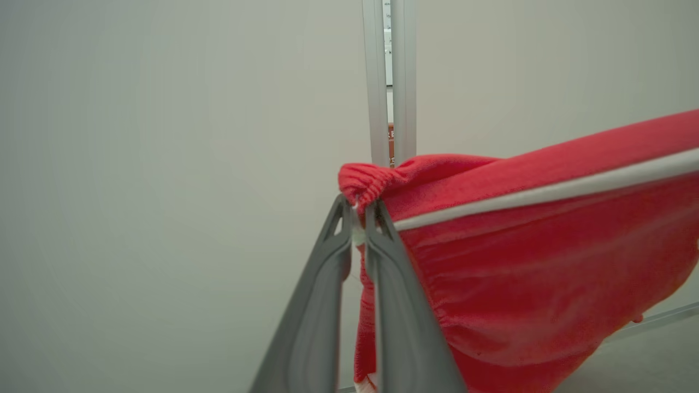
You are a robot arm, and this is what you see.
What is the depth value of point <413, 148>?
0.456 m
Give the 3D distance separating the upright aluminium post near <405, 82> and point <474, 89>.
0.118 m
Estimate the camera's range to point <605, 49>.
0.446 m
Tell me the distance between the camera and point <203, 146>.
0.421 m
Give me the depth of the upright aluminium post near <405, 82>.
0.430 m
